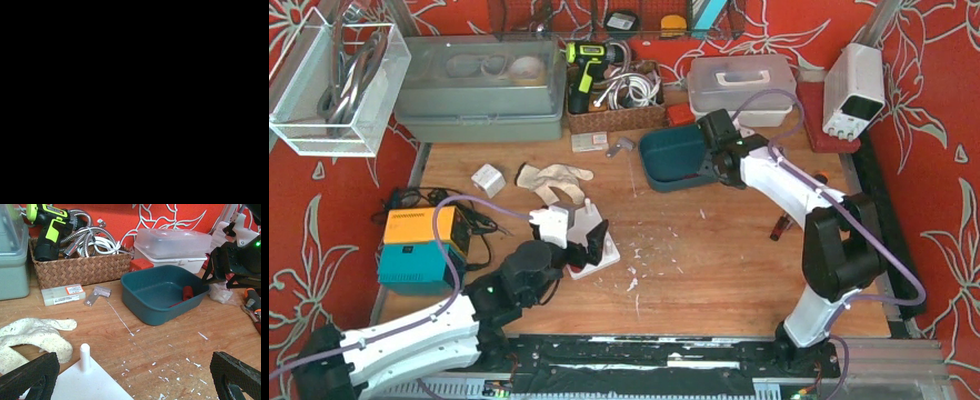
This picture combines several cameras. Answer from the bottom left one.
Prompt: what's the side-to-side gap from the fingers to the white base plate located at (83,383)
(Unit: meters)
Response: Close to 0.076 m to the left.

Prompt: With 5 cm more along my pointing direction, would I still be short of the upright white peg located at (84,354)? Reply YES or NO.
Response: YES

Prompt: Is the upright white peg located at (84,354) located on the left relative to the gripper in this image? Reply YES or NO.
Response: YES

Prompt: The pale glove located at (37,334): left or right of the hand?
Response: I'm going with left.

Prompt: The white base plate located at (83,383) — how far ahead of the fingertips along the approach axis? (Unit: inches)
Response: Around 3.6 in forward.

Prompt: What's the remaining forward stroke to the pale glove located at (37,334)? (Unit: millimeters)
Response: 130 mm more.

